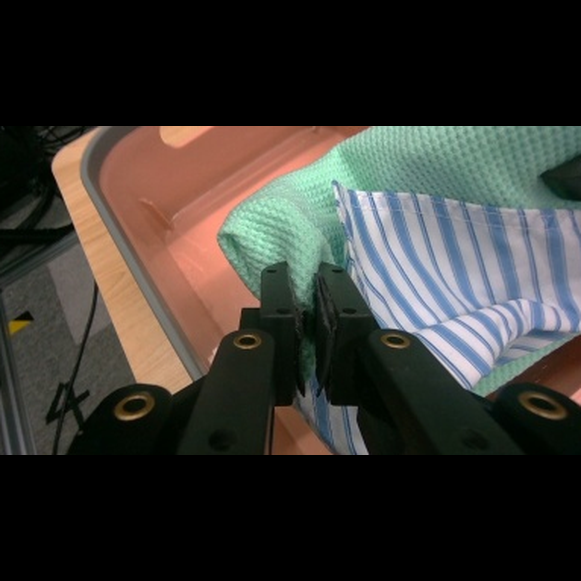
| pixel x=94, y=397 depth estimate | 93.0 centimetres |
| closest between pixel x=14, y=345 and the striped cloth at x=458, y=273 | The striped cloth at x=458, y=273 |
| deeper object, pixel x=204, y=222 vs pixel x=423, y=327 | Pixel x=204, y=222 |
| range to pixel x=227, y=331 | 22.2 centimetres |
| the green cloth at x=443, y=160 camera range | 11.7 centimetres |
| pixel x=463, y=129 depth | 11.5 centimetres |
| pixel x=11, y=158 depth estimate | 111.5 centimetres |
